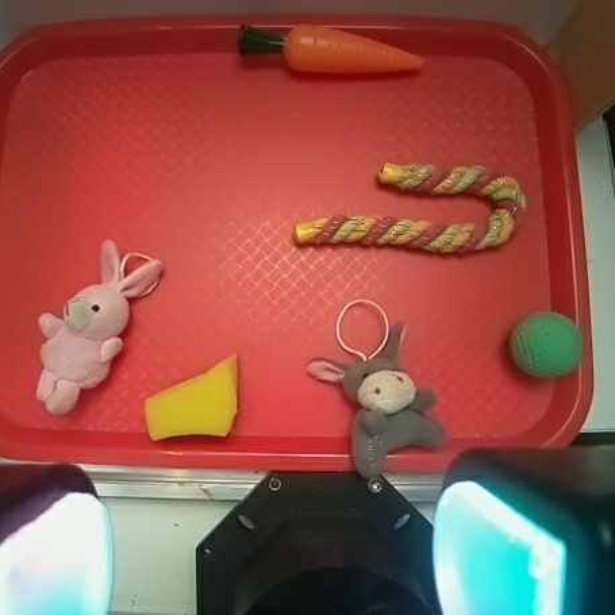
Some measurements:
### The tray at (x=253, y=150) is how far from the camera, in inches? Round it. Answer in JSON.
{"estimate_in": 12}

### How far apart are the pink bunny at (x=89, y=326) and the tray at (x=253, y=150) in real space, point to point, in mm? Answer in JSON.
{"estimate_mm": 155}

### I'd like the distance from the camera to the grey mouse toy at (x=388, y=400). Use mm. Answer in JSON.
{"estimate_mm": 243}

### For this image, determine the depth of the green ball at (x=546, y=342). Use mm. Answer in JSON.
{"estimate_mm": 250}

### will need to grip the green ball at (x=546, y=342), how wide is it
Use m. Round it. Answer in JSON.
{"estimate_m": 0.04}

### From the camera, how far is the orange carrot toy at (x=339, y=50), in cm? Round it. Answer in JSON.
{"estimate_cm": 29}

